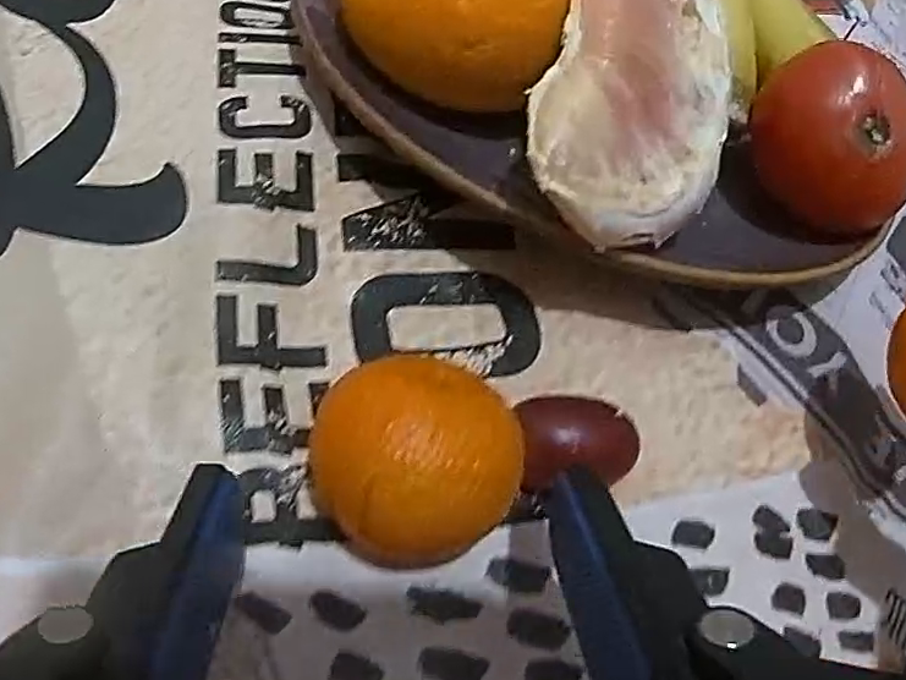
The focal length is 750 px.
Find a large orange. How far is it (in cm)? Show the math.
Location: (415, 449)
Endpoints: (340, 378), (485, 535)
Apparent size = √((485 - 340)² + (535 - 378)²) = 214 px
Actual size ≈ 3.5 cm
Depth = focal length × actual size / apparent size = 750 × 3.5 / 214 = 12.3 cm
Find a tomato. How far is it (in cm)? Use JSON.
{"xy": [836, 122], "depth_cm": 15.3}
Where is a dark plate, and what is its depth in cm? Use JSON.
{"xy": [741, 239], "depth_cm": 17.4}
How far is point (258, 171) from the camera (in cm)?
17.0
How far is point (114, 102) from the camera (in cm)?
17.4
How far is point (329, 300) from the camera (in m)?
0.161
